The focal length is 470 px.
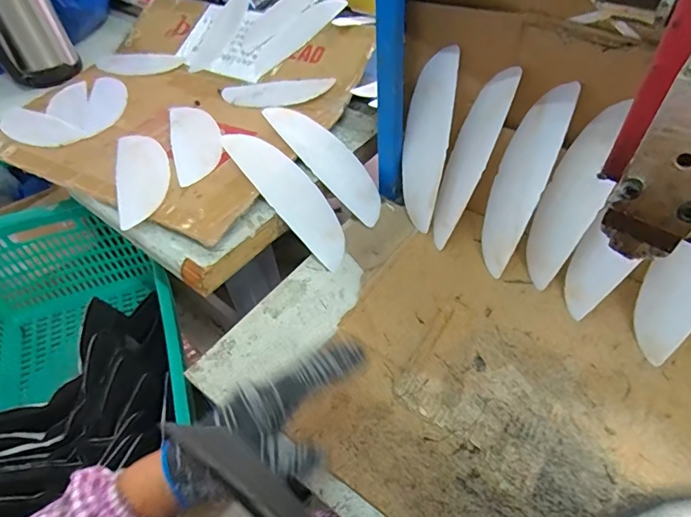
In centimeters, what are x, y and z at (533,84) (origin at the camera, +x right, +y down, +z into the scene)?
(21.0, -19.4, 52.4)

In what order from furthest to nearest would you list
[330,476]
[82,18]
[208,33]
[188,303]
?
1. [188,303]
2. [82,18]
3. [208,33]
4. [330,476]

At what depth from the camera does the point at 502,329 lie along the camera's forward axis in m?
0.530

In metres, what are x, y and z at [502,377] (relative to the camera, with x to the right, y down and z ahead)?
(0.164, 0.124, 0.489)

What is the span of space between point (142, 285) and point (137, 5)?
61.7cm

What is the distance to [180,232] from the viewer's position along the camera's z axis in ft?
1.938

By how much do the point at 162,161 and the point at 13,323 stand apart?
0.592 m

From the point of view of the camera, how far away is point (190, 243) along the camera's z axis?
0.581m

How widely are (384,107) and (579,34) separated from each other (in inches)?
9.05

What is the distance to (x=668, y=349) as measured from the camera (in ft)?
1.590

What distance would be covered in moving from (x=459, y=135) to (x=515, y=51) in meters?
0.117

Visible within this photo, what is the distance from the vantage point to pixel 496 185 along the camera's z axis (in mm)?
594

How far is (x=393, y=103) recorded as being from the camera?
0.584 meters

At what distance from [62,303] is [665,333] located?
3.620 ft

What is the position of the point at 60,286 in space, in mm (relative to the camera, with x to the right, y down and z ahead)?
(-619, 61, 1020)

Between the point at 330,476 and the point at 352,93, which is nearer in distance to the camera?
the point at 330,476

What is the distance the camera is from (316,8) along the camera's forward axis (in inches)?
32.74

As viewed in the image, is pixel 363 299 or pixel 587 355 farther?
pixel 363 299

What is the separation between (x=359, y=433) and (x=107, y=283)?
2.636ft

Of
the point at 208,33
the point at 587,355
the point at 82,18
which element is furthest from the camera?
the point at 82,18

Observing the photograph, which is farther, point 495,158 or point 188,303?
point 188,303

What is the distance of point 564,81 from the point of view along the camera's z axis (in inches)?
19.85

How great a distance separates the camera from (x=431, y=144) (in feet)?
1.960
